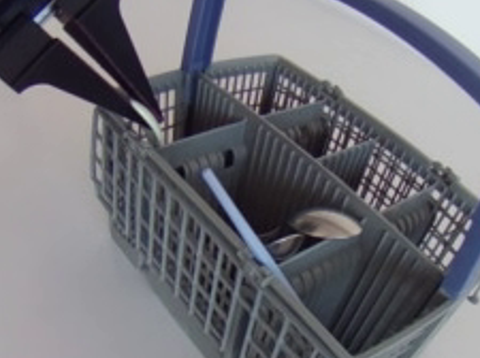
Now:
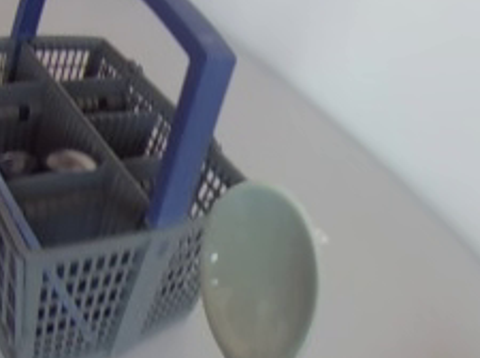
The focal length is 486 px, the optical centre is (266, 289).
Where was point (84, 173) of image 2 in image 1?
[348, 237]
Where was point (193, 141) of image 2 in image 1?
out of view
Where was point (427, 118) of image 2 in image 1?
out of view
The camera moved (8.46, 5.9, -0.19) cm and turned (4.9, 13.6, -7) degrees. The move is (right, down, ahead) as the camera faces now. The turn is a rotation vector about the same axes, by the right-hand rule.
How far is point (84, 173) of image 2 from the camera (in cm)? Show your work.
In image 1: (348, 237)
Lens distortion: too large to triangulate
Depth by eye ≈ 24.5 cm
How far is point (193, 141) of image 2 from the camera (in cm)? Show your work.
In image 1: out of view, so can't triangulate
Depth by eye ≈ 20.1 cm
